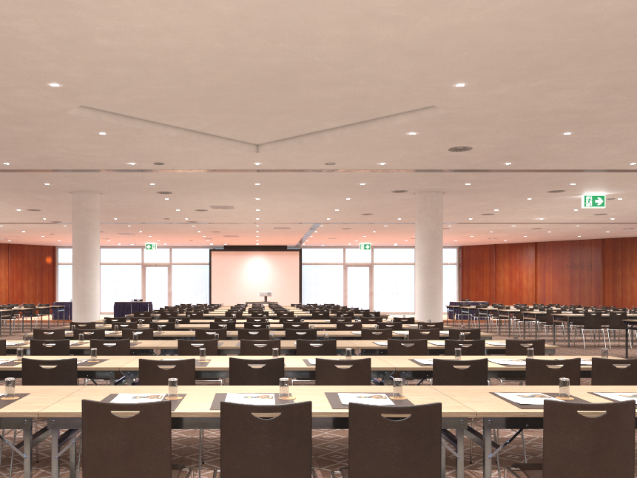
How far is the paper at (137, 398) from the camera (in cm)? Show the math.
Edges: (113, 398), (164, 397)
Real span ~ 29.2 cm
Span in pixels = sqrt((164 - 113)**2 + (398 - 397)**2) = 51 px
Focal length ~ 660 px
Distance = focal length * real span / span in pixels = 660 * 29.2 / 51 = 377.9 cm
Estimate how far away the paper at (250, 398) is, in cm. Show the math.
Edges: (225, 398), (275, 399)
Real span ~ 28.9 cm
Span in pixels = sqrt((275 - 225)**2 + (399 - 398)**2) = 50 px
Distance = focal length * real span / span in pixels = 660 * 28.9 / 50 = 381.5 cm
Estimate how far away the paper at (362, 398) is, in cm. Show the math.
Edges: (339, 398), (391, 399)
Real span ~ 29.8 cm
Span in pixels = sqrt((391 - 339)**2 + (399 - 398)**2) = 52 px
Distance = focal length * real span / span in pixels = 660 * 29.8 / 52 = 378.2 cm
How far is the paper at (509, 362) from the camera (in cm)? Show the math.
Edges: (489, 361), (525, 362)
Real span ~ 32.4 cm
Span in pixels = sqrt((525 - 489)**2 + (362 - 361)**2) = 36 px
Distance = focal length * real span / span in pixels = 660 * 32.4 / 36 = 594.0 cm
